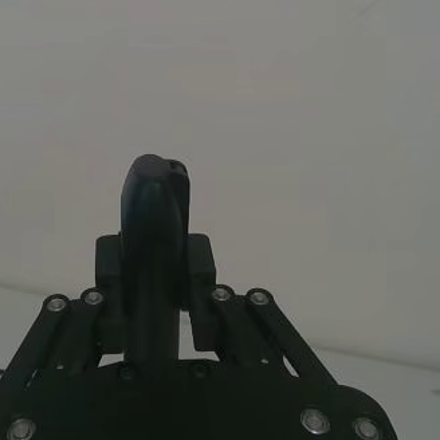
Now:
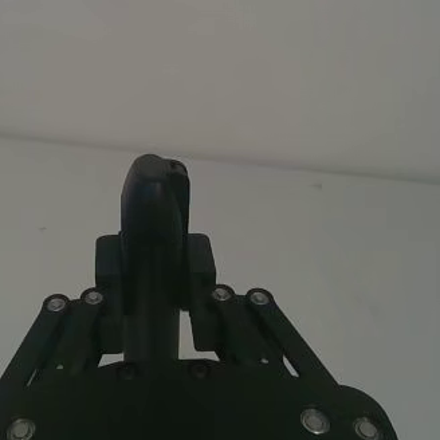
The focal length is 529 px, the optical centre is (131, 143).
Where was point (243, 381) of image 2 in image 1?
on the gripper
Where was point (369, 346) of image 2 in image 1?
out of view
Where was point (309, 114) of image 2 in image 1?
[416, 307]
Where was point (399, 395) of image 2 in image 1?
out of view
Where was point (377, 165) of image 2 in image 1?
out of view
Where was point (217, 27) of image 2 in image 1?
[312, 217]
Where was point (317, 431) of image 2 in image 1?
on the gripper
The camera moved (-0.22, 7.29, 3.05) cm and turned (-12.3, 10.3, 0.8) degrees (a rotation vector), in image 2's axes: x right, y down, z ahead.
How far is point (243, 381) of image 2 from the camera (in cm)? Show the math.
Same point in image 1: it moves with the camera, so can't triangulate
Depth: about 11.2 cm
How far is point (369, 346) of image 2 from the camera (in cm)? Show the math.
Same point in image 1: out of view, so can't triangulate
Depth: about 33.7 cm
